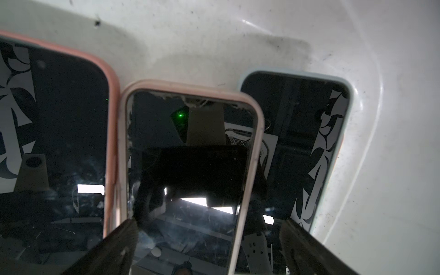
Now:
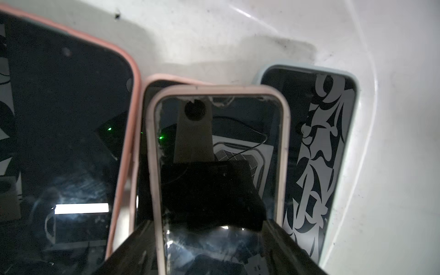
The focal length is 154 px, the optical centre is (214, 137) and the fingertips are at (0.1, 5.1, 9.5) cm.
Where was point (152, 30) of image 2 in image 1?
[134, 35]
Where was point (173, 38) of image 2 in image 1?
[155, 42]
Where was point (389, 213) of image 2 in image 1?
[381, 222]
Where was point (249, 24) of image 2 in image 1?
[237, 24]
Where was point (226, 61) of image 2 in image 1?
[212, 63]
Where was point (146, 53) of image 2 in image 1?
[128, 59]
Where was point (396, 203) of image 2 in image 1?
[391, 213]
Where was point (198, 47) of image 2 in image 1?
[182, 50]
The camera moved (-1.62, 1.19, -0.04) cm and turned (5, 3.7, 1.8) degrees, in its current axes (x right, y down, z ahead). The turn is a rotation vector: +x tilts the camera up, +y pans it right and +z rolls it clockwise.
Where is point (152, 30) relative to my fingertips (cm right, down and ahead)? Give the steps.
Match in image 1: (134, 35)
Lens distortion: small
With the camera's turn undone = (134, 35) rotated by (-5, -3.7, -1.8) degrees = (123, 53)
Disparity in x = 123 - 152 = -29 px
Pixels from centre = 123 - 214 = -91 px
Depth = (focal length * move right - pixels from centre * move ahead) / disparity = (154 * (-1.62) - (-91) * (-0.04)) / (-29) = (-249.48 - 3.64) / (-29) = -253.12 / (-29) = 8.7 cm
Right of the camera ~ -3.5 cm
Down from the camera ~ -5.7 cm
From the fingertips = (right, down, depth) - fingertips = (-3.5, -5.7, 8.7) - (0.1, 5.1, 9.5) = (-3.6, -10.8, -0.8) cm
Between the fingers? no
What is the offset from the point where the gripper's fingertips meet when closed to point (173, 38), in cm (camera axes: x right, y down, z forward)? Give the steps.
Match in image 1: (155, 42)
Lens distortion: small
With the camera's turn undone = (155, 42) rotated by (-5, -3.7, -1.8) degrees = (144, 59)
Disparity in x = 144 - 173 = -29 px
Pixels from centre = 144 - 214 = -70 px
Depth = (focal length * move right - pixels from centre * move ahead) / disparity = (154 * (-1.62) - (-70) * (-0.04)) / (-29) = (-249.48 - 2.8) / (-29) = -252.28 / (-29) = 8.7 cm
Right of the camera ~ -2.3 cm
Down from the camera ~ -5.2 cm
From the fingertips = (right, down, depth) - fingertips = (-2.3, -5.2, 8.7) - (0.1, 5.1, 9.5) = (-2.4, -10.3, -0.8) cm
Between the fingers? no
